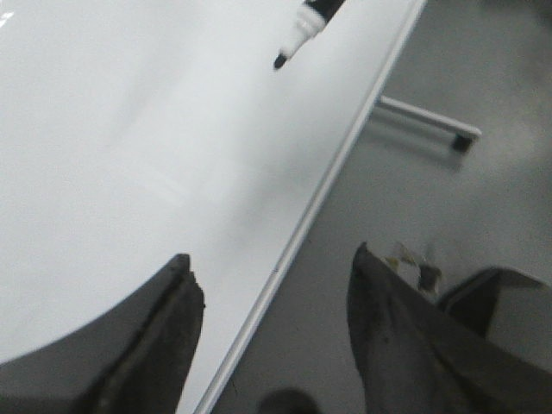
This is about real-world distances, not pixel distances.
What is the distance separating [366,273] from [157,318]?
0.174 ft

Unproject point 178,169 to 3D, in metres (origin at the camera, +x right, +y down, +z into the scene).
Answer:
(-0.086, -0.016, 0.367)

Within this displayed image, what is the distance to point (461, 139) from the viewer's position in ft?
4.244

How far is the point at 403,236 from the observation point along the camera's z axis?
1.193 metres

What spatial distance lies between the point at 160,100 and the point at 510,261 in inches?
42.49

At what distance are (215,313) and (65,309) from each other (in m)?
0.136

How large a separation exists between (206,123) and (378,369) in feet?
1.010

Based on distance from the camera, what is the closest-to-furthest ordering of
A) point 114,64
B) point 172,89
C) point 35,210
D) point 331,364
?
point 35,210 < point 114,64 < point 172,89 < point 331,364

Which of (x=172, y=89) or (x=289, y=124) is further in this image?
(x=289, y=124)

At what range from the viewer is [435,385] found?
0.238 feet

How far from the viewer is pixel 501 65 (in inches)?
54.24

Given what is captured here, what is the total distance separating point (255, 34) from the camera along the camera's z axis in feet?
1.296

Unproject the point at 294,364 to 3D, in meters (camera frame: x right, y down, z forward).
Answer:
(0.045, 0.441, 1.062)

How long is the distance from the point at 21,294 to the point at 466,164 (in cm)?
121.8

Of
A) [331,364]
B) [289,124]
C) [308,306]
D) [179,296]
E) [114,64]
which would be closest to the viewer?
[179,296]

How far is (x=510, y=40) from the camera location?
1411 millimetres

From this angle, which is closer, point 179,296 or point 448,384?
point 448,384

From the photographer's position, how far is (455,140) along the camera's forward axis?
1296 millimetres

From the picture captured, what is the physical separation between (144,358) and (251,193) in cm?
34.4

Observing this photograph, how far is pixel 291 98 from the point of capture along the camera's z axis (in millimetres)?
431

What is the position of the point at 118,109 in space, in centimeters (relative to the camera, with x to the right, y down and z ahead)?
(-12.3, -6.1, 33.0)

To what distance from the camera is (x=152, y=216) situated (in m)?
0.358

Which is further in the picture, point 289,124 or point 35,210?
point 289,124
